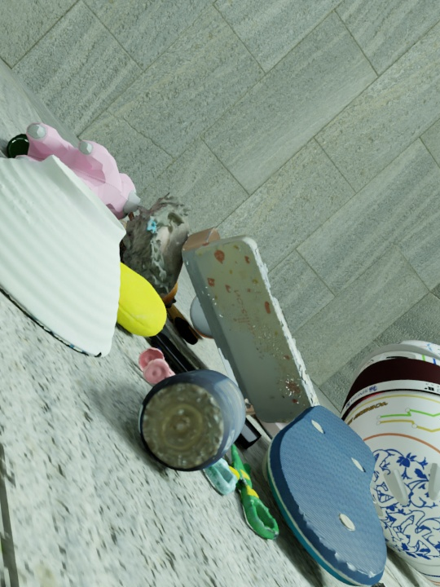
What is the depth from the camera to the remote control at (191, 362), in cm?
70.8
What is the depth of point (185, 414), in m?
0.46
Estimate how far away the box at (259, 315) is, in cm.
81.9
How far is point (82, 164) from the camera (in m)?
0.80
